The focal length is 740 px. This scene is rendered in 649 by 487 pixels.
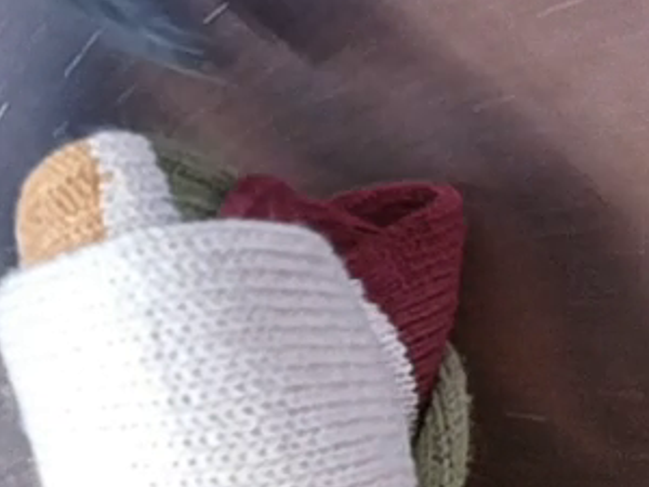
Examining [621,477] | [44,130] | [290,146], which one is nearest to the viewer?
[621,477]

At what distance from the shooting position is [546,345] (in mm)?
109

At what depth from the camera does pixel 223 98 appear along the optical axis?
142 millimetres

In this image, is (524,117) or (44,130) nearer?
(524,117)

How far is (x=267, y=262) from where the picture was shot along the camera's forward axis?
0.068 m

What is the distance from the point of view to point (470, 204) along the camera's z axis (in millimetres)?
118

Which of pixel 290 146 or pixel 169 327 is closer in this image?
pixel 169 327

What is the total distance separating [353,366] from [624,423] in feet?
0.178

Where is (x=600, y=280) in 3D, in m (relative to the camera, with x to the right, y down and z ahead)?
(0.042, 0.006, 0.106)

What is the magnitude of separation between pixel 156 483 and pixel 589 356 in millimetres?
71

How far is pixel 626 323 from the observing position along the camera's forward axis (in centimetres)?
10.4

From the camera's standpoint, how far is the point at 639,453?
10.0 cm

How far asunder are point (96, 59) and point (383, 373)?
0.119 metres

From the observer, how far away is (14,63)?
0.175 m

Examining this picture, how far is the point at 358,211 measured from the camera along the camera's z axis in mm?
111

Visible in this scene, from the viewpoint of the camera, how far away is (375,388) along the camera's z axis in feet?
0.234

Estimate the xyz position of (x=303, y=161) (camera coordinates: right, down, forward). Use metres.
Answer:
(-0.004, -0.015, 0.132)

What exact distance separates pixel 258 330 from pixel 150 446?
0.014m

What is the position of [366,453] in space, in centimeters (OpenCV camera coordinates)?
(0.4, 2.0, 6.7)

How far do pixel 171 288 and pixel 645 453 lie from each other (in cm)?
7.6

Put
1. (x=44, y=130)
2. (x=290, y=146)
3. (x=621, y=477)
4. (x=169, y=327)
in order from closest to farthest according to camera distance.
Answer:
(x=169, y=327) < (x=621, y=477) < (x=290, y=146) < (x=44, y=130)

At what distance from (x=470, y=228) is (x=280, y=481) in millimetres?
66

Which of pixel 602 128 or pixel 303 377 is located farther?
pixel 602 128
